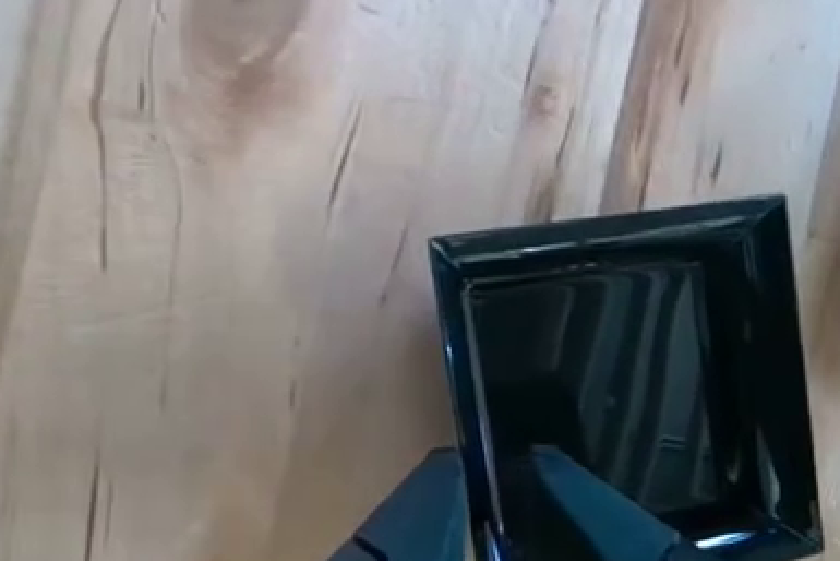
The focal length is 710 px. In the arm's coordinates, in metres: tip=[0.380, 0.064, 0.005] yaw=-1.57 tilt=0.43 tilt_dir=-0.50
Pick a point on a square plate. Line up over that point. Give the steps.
Square plate: at (627, 376)
Going straight down, the gripper lands at: (499, 474)
Offset right in the picture ≈ 0.023 m
Offset up in the picture ≈ 0.015 m
Picture right, in the arm's axes = (cos(yaw), sin(yaw)) = (cos(-1.57), sin(-1.57)) = (0.001, -1.000)
Picture up, in the arm's axes = (-sin(yaw), cos(yaw)) = (1.000, 0.001)
Move = offset right * picture right + offset up * picture up = 0.023 * (0.001, -1.000) + 0.015 * (1.000, 0.001) = (0.015, -0.023) m
Goal = tip + move = (0.380, 0.064) + (0.015, -0.023) = (0.395, 0.041) m
Distance to move = sqrt(0.015^2 + (-0.023)^2) = 0.027 m
Lined up to begin with (within 0.02 m)? 0.027 >= 0.02, so no
